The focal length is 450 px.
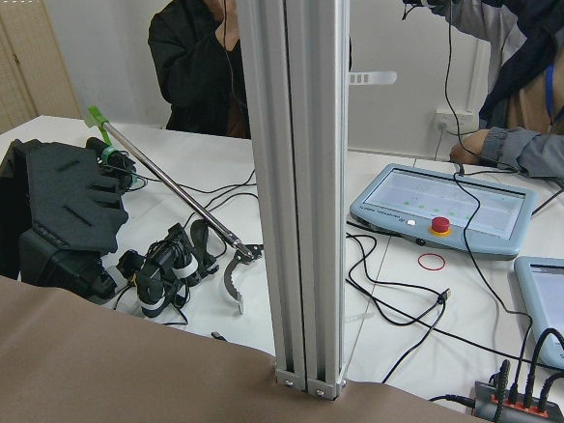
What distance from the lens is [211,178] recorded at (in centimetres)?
104.2

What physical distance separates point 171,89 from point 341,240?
1045mm

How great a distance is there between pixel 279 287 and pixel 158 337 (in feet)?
0.707

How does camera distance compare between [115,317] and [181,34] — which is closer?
[115,317]

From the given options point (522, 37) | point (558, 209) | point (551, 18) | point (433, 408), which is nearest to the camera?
point (433, 408)

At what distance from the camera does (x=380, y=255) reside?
30.42 inches

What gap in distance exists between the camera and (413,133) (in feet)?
7.462

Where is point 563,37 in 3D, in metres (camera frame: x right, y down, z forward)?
(0.607, -0.376, 0.946)

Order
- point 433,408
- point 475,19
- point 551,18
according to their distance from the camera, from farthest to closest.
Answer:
point 475,19, point 551,18, point 433,408

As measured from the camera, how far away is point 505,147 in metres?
0.947

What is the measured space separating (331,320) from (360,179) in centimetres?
64.7

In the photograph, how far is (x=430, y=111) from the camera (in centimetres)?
218.1

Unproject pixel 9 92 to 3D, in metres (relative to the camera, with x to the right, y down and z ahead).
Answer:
(-1.183, -0.518, 1.942)

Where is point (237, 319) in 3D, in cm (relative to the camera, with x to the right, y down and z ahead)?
(-6.7, 16.2, 67.5)

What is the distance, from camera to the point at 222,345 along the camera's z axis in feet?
1.647

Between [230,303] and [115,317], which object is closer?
[115,317]

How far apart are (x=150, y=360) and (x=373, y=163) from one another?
70.9cm

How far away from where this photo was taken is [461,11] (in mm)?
1185

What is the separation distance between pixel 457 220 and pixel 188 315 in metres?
0.483

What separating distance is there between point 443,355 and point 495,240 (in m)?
0.237

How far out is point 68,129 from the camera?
4.310 feet

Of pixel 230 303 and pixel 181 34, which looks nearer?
pixel 230 303

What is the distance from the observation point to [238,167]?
1073mm
